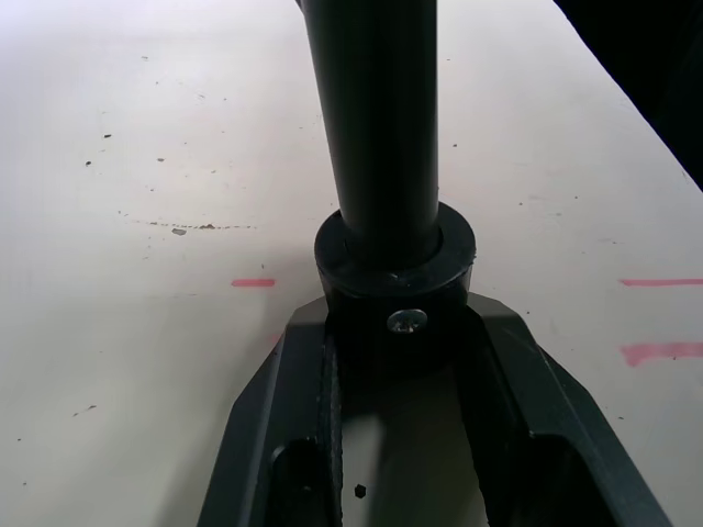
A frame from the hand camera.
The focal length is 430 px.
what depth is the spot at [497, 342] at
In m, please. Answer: 0.070 m
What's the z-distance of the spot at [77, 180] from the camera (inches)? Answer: 5.3 in
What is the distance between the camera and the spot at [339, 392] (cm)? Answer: 8.0 cm
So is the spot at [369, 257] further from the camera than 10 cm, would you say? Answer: No
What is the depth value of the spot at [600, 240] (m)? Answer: 0.115 m
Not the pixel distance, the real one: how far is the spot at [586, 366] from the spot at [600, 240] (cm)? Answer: 4.0 cm
